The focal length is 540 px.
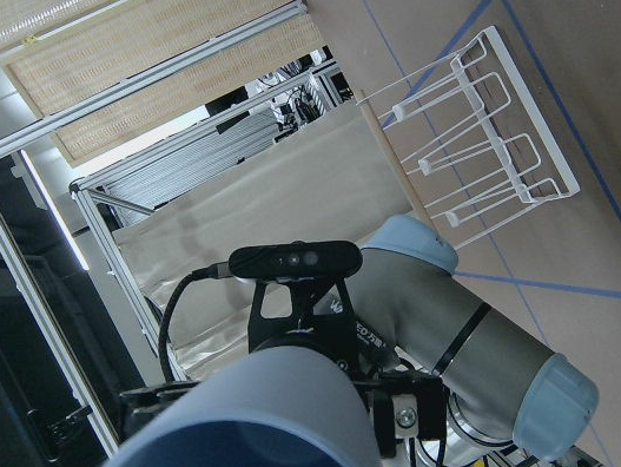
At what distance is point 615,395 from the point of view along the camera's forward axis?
0.830 m

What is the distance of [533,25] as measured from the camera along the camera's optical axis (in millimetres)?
564

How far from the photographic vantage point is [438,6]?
0.737 m

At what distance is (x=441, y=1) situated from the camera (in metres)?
0.725

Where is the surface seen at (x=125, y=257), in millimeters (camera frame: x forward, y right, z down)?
(1882, -626, 81)

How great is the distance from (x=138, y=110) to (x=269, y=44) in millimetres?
483

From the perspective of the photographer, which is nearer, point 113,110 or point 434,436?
point 434,436

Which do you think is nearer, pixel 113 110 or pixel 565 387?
pixel 565 387

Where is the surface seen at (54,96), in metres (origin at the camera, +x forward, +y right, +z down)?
(1.735, -0.802, -0.432)

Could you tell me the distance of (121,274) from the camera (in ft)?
6.065

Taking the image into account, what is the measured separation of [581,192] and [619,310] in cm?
17.7

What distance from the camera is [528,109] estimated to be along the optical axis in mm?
647

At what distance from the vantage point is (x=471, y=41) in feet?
2.246

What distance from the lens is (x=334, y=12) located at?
3.938 feet

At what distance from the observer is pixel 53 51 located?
1.707 m

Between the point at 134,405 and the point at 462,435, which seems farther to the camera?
the point at 462,435

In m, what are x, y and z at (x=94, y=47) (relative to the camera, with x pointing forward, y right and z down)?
(1.720, -0.675, -0.582)

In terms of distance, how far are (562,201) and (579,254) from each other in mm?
84

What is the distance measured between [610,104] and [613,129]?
1.09 inches

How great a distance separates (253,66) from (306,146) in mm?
323

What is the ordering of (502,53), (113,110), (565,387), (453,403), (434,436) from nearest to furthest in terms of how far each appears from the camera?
(434,436), (565,387), (453,403), (502,53), (113,110)

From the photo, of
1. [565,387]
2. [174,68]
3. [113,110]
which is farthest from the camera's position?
[113,110]

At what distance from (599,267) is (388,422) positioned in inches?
21.43
